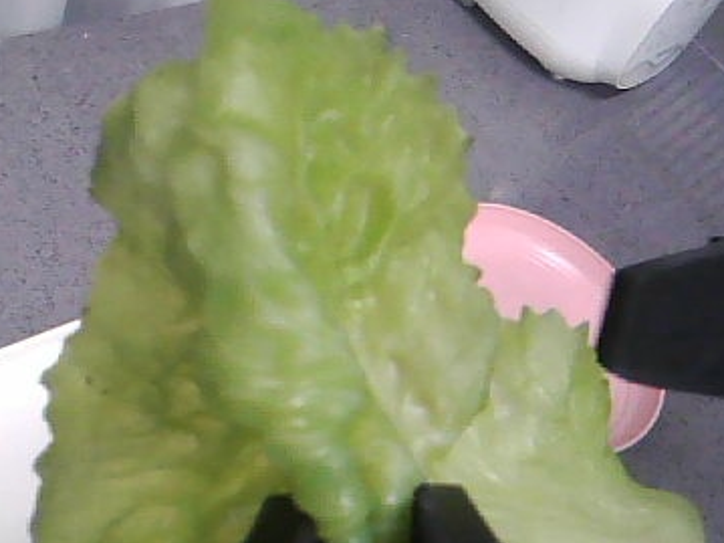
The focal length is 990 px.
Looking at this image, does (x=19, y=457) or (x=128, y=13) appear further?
(x=128, y=13)

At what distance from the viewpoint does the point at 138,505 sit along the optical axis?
0.12m

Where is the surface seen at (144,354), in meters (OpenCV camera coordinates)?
(-0.026, 0.010, 0.120)

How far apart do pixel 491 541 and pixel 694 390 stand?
0.13 metres

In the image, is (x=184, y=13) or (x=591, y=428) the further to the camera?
(x=184, y=13)

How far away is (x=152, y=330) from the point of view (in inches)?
4.70

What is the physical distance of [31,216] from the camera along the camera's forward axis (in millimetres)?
577

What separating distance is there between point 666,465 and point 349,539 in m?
0.59

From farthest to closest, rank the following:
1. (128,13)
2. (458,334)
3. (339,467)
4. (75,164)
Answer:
(128,13) → (75,164) → (458,334) → (339,467)

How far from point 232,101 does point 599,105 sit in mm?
824

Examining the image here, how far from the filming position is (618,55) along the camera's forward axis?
0.82m

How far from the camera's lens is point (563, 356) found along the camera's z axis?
14.8 centimetres

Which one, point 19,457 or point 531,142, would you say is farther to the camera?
point 531,142

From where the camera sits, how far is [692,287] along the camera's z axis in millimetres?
206

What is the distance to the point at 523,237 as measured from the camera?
0.71m

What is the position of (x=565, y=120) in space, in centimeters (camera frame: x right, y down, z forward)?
(17.5, -12.9, 85.7)

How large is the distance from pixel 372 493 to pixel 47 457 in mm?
42

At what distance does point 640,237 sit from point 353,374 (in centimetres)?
72.4

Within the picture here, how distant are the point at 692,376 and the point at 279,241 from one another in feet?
0.44

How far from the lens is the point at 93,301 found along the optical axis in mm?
126

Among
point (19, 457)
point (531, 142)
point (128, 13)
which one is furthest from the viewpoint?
point (531, 142)

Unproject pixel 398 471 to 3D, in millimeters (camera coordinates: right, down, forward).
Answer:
(4, 22, 109)

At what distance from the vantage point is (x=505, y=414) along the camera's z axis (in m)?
0.14
